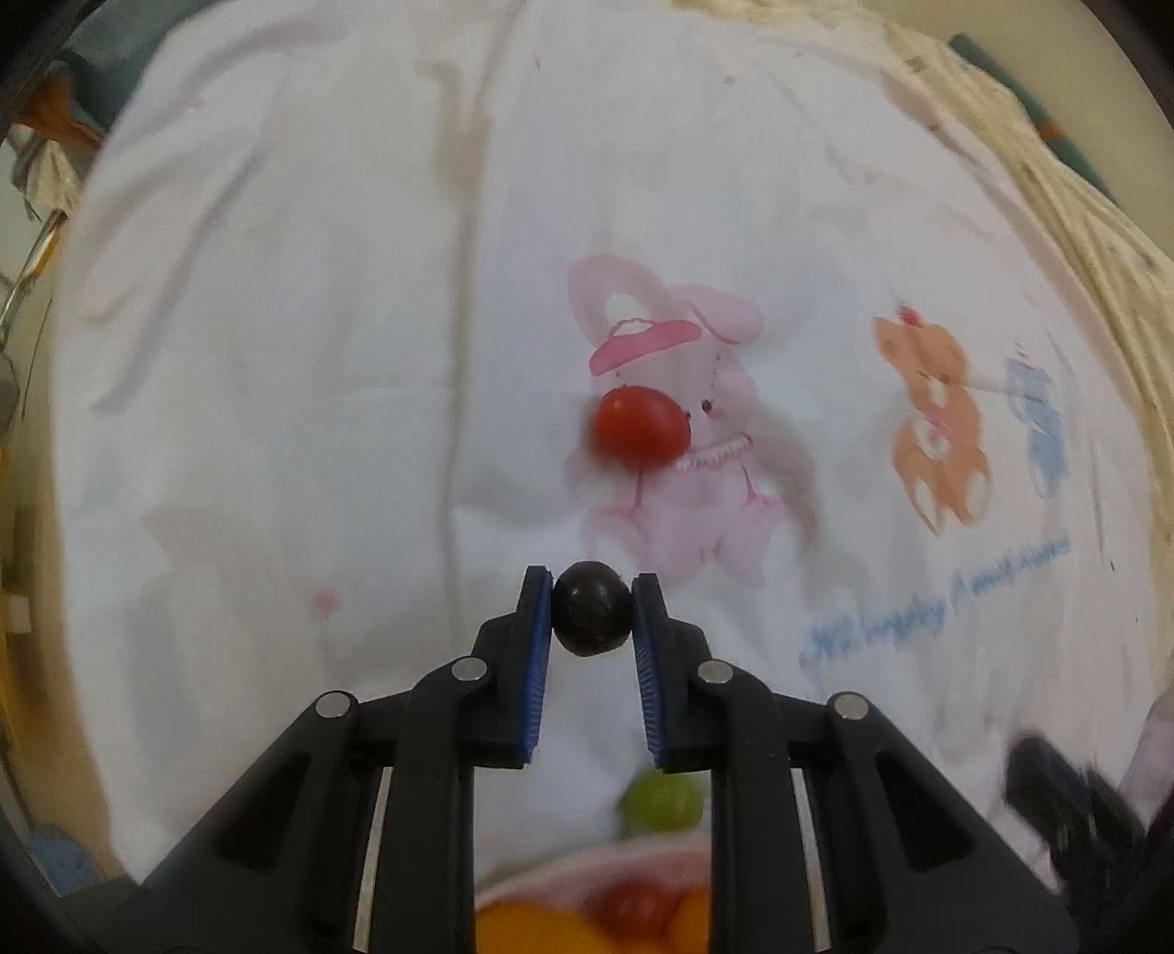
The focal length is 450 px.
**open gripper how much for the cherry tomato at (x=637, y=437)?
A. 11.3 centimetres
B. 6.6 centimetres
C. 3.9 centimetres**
C. 3.9 centimetres

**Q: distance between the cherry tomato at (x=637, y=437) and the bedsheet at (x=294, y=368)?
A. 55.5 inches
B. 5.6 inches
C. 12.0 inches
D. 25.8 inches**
B. 5.6 inches

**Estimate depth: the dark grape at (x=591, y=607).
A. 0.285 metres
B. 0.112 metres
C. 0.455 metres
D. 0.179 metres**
B. 0.112 metres

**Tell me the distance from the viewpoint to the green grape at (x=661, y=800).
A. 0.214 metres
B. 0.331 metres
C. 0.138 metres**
C. 0.138 metres

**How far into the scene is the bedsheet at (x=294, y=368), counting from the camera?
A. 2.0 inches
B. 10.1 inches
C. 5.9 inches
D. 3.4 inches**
C. 5.9 inches

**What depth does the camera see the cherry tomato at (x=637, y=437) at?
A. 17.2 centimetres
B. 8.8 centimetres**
A. 17.2 centimetres

